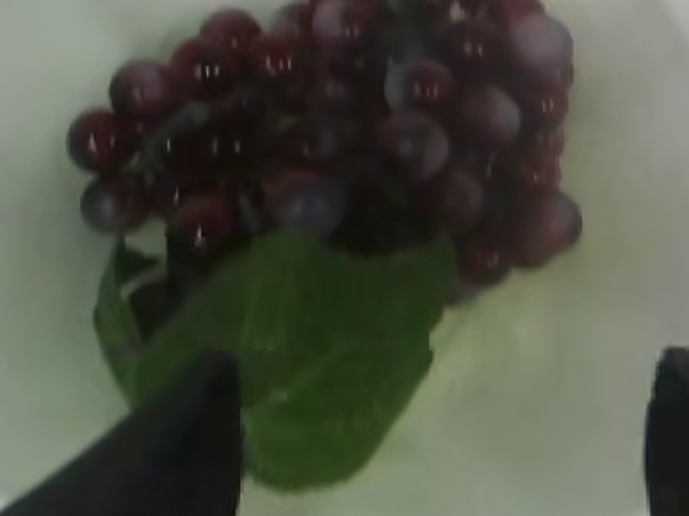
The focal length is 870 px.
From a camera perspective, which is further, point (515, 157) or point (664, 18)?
point (664, 18)

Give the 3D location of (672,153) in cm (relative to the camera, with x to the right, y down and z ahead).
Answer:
(10.9, -3.4, 28.3)

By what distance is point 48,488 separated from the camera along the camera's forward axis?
0.292 feet

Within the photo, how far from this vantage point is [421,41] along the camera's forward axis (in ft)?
0.83

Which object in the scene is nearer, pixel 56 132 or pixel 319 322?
pixel 319 322

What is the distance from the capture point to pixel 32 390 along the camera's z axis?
25.5cm

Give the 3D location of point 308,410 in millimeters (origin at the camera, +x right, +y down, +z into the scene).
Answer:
(-7, 33, 196)

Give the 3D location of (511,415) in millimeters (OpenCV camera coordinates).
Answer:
(50, 46, 261)

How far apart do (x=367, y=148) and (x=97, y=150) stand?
2.94 inches

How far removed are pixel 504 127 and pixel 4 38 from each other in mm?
152

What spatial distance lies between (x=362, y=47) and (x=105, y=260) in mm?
95

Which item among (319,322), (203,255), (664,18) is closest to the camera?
(319,322)

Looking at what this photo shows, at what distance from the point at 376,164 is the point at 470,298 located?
0.169 ft

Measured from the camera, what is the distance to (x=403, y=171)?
243 mm

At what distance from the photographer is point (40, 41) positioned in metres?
0.27

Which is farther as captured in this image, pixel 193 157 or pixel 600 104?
pixel 600 104

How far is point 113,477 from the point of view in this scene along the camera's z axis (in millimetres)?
90

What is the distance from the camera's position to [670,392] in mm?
106

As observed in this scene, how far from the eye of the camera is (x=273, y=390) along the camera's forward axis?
0.19 meters

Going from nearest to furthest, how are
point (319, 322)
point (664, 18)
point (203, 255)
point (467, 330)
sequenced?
point (319, 322) → point (203, 255) → point (467, 330) → point (664, 18)

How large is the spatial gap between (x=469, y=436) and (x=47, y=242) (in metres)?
0.13

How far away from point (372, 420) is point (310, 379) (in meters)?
0.02

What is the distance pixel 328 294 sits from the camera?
19.6 centimetres
